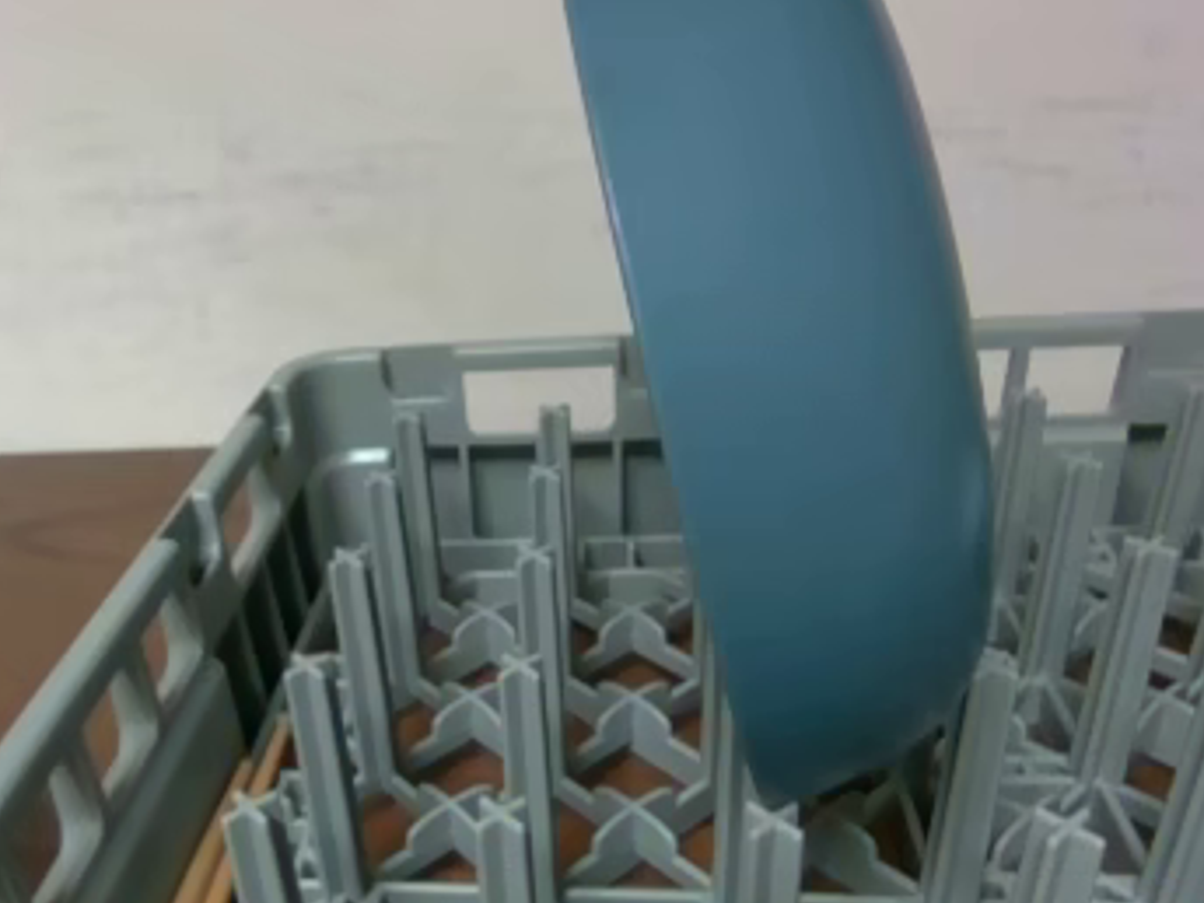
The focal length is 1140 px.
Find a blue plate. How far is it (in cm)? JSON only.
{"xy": [754, 120], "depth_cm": 16.5}
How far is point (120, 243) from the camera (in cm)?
60.3
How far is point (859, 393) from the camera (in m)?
0.167
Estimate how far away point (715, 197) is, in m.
0.165
